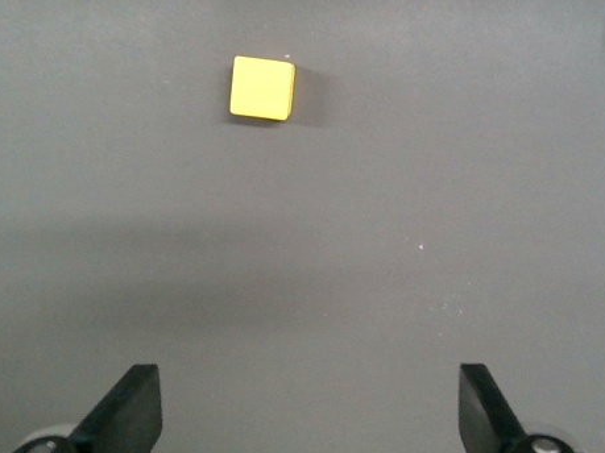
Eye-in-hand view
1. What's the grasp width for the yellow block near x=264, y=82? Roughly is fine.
roughly 5 centimetres
